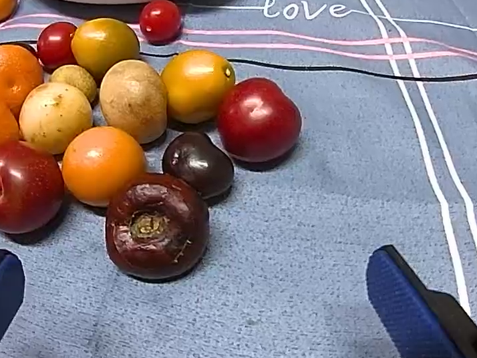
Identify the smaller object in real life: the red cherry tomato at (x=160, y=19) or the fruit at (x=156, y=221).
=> The red cherry tomato
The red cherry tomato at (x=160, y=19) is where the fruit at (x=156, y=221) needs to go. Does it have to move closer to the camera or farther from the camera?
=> Farther
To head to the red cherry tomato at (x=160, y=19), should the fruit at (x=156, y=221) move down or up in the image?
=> Up
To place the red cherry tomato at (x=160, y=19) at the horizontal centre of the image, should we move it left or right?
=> Right
